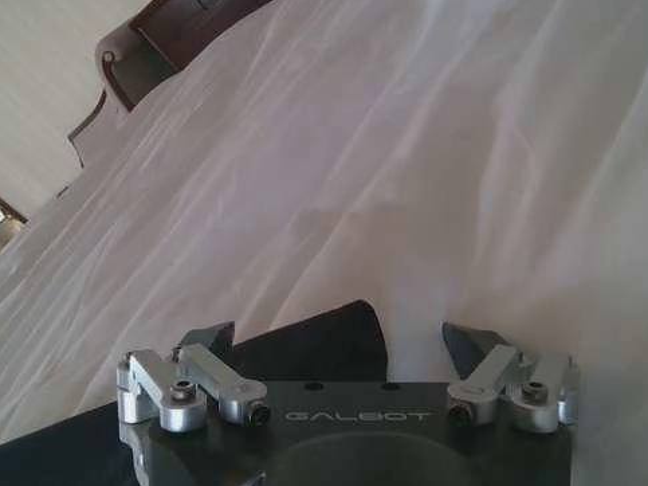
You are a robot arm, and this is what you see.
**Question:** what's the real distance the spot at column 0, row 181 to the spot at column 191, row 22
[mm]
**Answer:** About 2328 millimetres apart.

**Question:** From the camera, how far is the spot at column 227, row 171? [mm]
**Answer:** About 457 millimetres.

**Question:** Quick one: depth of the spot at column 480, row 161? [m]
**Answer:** 0.242 metres or so.

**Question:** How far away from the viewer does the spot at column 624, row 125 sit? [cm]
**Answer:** 18.4 centimetres from the camera.

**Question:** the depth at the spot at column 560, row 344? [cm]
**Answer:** That's 15.4 centimetres.

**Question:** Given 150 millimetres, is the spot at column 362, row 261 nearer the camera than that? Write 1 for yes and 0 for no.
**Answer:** 0

